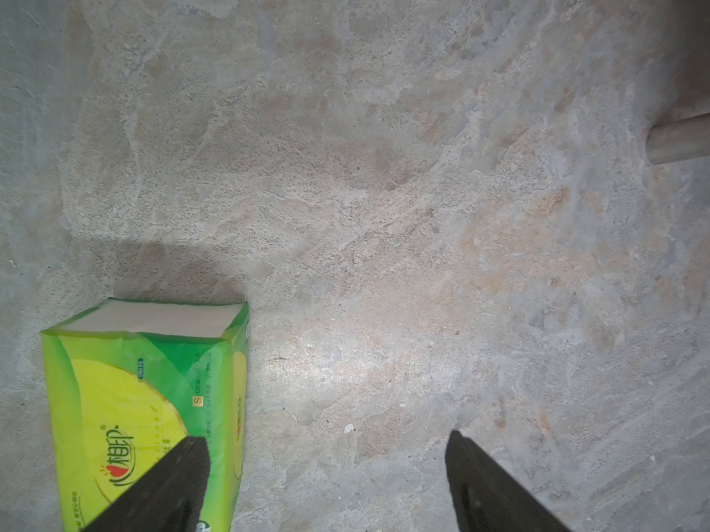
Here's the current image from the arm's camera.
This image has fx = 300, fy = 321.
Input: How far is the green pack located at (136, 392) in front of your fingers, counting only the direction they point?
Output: Something like 5.2cm.
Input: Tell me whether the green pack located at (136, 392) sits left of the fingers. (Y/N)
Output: Y.
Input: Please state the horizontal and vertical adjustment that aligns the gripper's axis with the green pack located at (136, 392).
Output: Move 10.1cm to the left and 3.1cm down.
